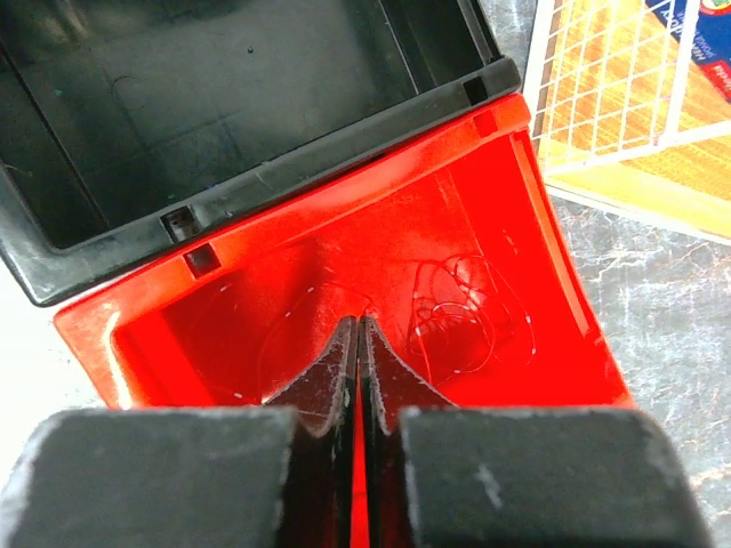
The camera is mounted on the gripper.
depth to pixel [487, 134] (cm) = 13.1
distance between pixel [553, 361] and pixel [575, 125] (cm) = 11.7
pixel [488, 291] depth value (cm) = 22.2
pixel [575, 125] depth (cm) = 22.0
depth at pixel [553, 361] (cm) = 20.1
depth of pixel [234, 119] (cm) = 17.8
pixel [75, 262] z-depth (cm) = 9.6
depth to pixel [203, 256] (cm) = 10.7
